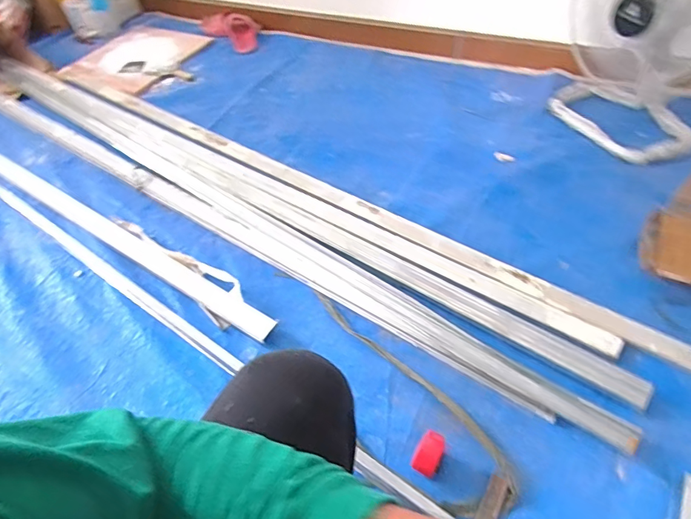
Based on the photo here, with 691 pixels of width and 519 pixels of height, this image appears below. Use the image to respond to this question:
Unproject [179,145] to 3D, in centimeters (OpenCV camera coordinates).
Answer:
(-49.8, -34.0, 135.9)

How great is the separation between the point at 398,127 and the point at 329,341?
0.770 m

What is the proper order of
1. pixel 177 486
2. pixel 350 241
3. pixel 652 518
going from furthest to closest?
pixel 350 241
pixel 652 518
pixel 177 486

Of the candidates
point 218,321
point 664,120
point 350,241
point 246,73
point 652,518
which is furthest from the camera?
point 246,73

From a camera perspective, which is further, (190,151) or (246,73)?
(246,73)

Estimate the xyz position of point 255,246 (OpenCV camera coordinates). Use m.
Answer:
(-0.221, -0.032, 1.121)

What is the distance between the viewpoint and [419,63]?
171.6cm

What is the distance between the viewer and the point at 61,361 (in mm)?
919

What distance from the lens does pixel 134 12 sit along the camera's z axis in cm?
186.7

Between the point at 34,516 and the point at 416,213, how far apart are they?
1050mm

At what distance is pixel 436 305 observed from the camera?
1.010 meters

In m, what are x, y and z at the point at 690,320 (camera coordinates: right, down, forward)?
(0.679, 0.120, 0.962)

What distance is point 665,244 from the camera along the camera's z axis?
0.998 meters

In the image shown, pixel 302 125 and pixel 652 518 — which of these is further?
pixel 302 125

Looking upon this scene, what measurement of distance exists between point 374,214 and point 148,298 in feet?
1.873

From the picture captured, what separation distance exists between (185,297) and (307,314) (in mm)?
277

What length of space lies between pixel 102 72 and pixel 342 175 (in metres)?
1.029

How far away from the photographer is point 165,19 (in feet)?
6.189

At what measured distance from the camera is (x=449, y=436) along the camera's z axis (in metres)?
0.822

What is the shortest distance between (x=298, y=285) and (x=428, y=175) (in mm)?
505

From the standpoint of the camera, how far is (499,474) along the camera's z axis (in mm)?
775

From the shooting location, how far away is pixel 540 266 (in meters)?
1.069

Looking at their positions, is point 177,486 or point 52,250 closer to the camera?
point 177,486
